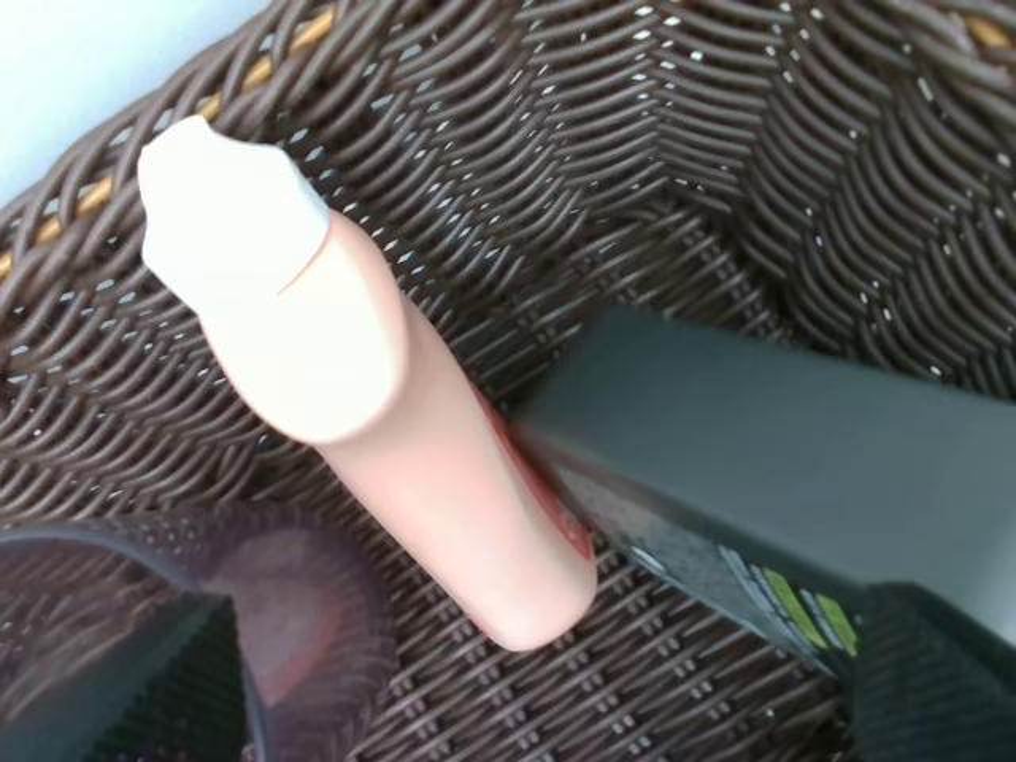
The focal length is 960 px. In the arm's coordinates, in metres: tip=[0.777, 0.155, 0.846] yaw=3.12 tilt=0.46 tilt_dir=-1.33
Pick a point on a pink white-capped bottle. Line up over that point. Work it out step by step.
Pink white-capped bottle: pixel (397, 429)
Going straight down, the gripper lands at: (580, 546)
Error right in the picture: about -0.030 m
Error up in the picture: about 0.025 m
Picture right, in the arm's axes = (cos(yaw), sin(yaw)) = (cos(3.12), sin(3.12)) = (-1.000, 0.022)
Picture up, in the arm's axes = (-sin(yaw), cos(yaw)) = (-0.022, -1.000)
Move = error right * picture right + error up * picture up = -0.030 * (-1.000, 0.022) + 0.025 * (-0.022, -1.000) = (0.029, -0.026) m
Target = tip + move = (0.777, 0.155) + (0.029, -0.026) = (0.806, 0.129) m
Distance to move = sqrt(0.029^2 + (-0.026)^2) = 0.039 m
Lined up already (within 0.02 m)? 0.039 >= 0.02, so no
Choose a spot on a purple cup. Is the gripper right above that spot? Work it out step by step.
Purple cup: pixel (302, 619)
Going straight down, the gripper lands at: (580, 546)
Error right in the picture: about -0.052 m
Error up in the picture: about -0.011 m
Picture right, in the arm's axes = (cos(yaw), sin(yaw)) = (cos(3.12), sin(3.12)) = (-1.000, 0.022)
Picture up, in the arm's axes = (-sin(yaw), cos(yaw)) = (-0.022, -1.000)
Move = error right * picture right + error up * picture up = -0.052 * (-1.000, 0.022) + (-0.011) * (-0.022, -1.000) = (0.052, 0.010) m
Target = tip + move = (0.777, 0.155) + (0.052, 0.010) = (0.829, 0.165) m
Distance to move = sqrt(0.052^2 + 0.010^2) = 0.053 m
Lined up (within 0.02 m)? 0.053 >= 0.02, so no
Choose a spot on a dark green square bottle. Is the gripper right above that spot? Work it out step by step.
Dark green square bottle: pixel (746, 462)
Going straight down, the gripper lands at: (580, 546)
Error right in the picture: about 0.029 m
Error up in the picture: about 0.020 m
Picture right, in the arm's axes = (cos(yaw), sin(yaw)) = (cos(3.12), sin(3.12)) = (-1.000, 0.022)
Picture up, in the arm's axes = (-sin(yaw), cos(yaw)) = (-0.022, -1.000)
Move = error right * picture right + error up * picture up = 0.029 * (-1.000, 0.022) + 0.020 * (-0.022, -1.000) = (-0.029, -0.019) m
Target = tip + move = (0.777, 0.155) + (-0.029, -0.019) = (0.748, 0.136) m
Distance to move = sqrt((-0.029)^2 + (-0.019)^2) = 0.035 m
Lined up (within 0.02 m)? 0.035 >= 0.02, so no
